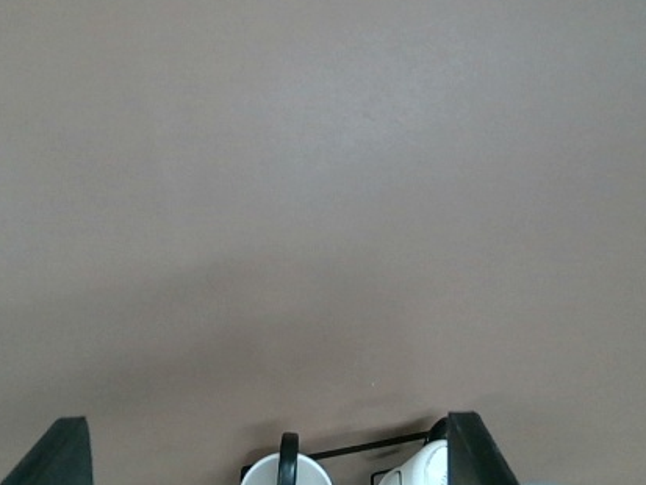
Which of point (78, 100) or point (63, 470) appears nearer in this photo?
point (63, 470)

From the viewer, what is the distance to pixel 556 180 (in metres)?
0.64

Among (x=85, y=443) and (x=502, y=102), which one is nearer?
(x=85, y=443)

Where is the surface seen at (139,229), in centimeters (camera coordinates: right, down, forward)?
(-19.1, -1.4, 62.8)

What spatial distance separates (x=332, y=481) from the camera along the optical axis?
67.6 centimetres

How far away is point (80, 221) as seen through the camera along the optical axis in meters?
0.62

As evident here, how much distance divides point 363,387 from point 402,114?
293mm

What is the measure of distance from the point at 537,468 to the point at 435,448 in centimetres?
19.8

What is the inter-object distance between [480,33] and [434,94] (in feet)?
0.26

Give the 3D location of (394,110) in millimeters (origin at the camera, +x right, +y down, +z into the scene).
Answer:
(74, -138, 623)

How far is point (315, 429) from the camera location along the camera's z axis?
2.187 feet

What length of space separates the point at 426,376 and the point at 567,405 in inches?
6.29

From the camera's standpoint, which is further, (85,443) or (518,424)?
(518,424)

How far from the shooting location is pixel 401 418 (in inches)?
26.36

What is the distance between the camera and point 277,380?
25.88 inches

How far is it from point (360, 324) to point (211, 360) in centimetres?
16.3

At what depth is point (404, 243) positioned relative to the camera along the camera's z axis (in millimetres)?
643

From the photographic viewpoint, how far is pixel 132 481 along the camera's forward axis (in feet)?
2.18

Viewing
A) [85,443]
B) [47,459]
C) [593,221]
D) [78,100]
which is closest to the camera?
[47,459]

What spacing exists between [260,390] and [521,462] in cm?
29.8

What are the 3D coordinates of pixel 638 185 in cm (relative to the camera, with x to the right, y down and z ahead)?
(33.6, -6.1, 64.6)

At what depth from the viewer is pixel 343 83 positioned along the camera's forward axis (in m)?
0.62

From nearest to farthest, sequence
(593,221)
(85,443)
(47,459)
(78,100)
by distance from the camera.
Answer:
(47,459), (85,443), (78,100), (593,221)
